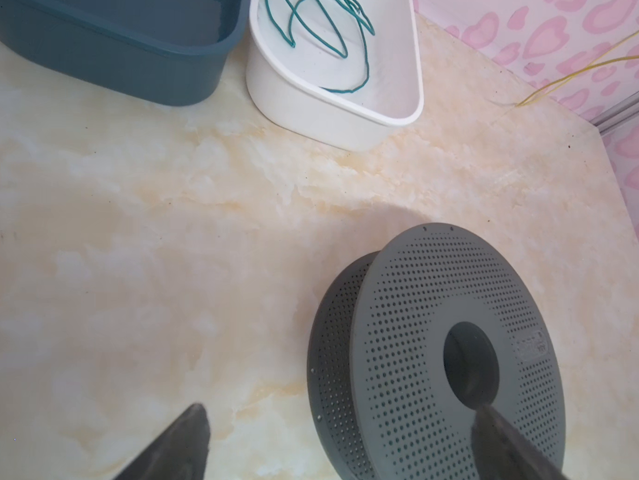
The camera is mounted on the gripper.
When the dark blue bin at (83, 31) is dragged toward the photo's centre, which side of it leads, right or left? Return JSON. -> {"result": "right"}
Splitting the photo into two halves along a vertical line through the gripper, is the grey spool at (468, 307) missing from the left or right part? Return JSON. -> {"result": "left"}
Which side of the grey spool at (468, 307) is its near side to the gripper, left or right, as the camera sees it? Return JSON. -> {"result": "left"}
